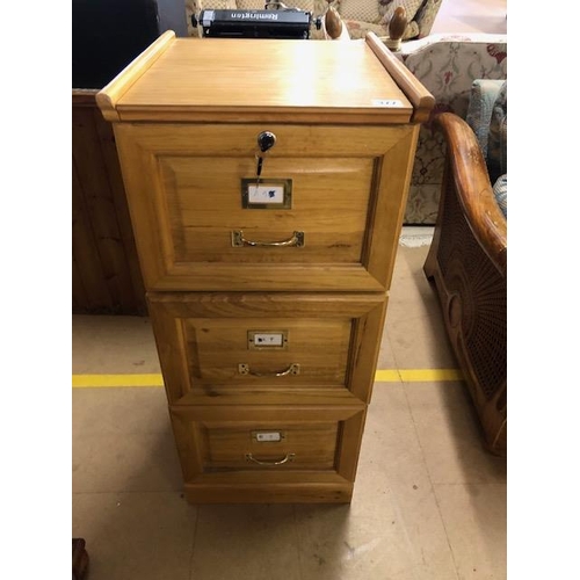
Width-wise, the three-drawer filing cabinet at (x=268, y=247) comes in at 0.474m.
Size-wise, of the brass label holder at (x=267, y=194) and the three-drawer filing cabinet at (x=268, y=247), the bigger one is the three-drawer filing cabinet.
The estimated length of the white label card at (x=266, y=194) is 0.060m.
